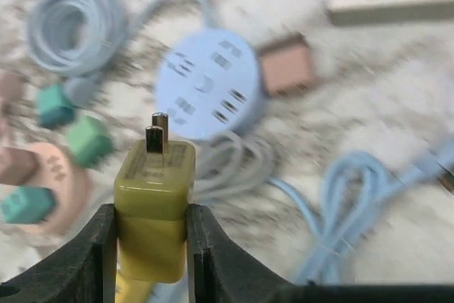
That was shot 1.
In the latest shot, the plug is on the left.
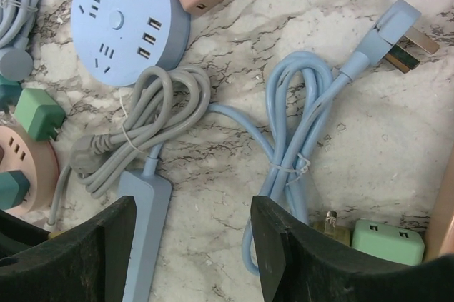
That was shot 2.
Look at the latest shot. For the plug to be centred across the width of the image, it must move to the right.
